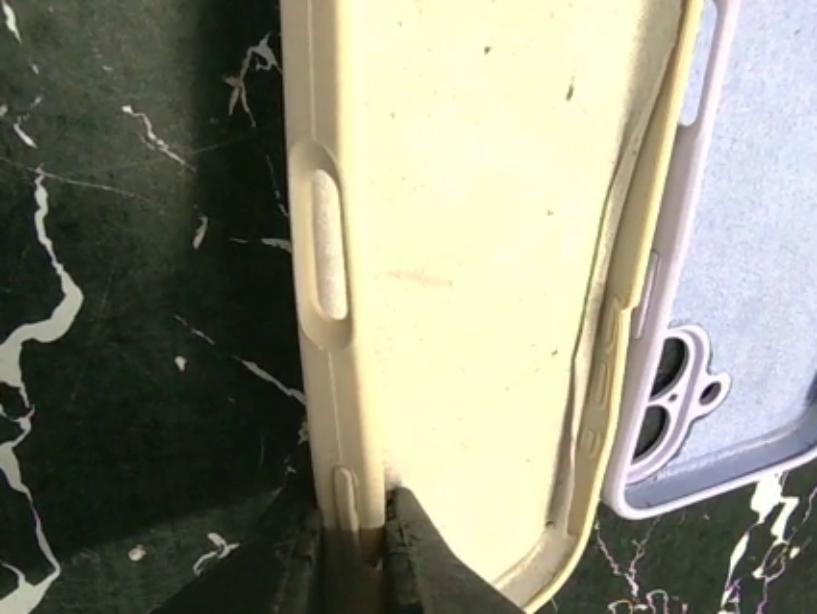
Measured sideways from the fingers, the position of the beige case at column 491, row 45 is 20mm right.
The remaining forward travel before the fingers are even with the beige case at column 491, row 45 is 34mm.
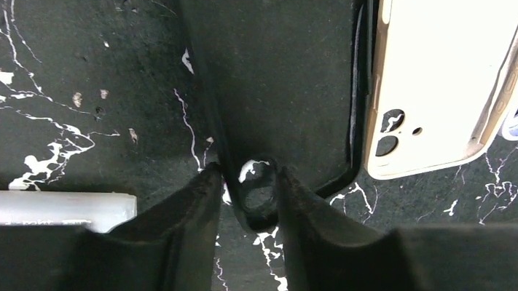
Measured sideways from the fingers, the position of the phone at column 457, row 9 is 93mm right.
The remaining forward travel before the fingers are even with the phone at column 457, row 9 is 48mm.
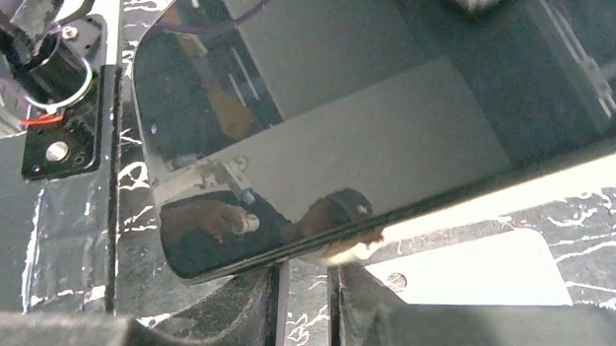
Measured sideways from the fingers, the position of the phone at column 348, row 103 is 10mm right.
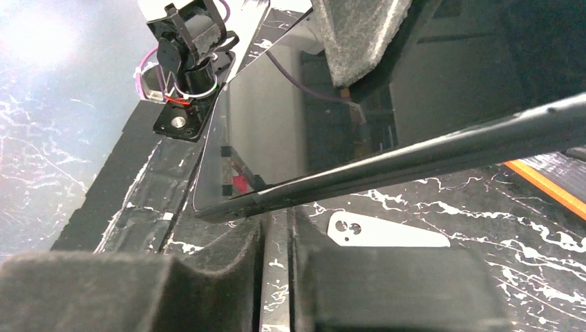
Measured sideways from the fingers, the position of the phone at column 470, row 102 is 39mm right.
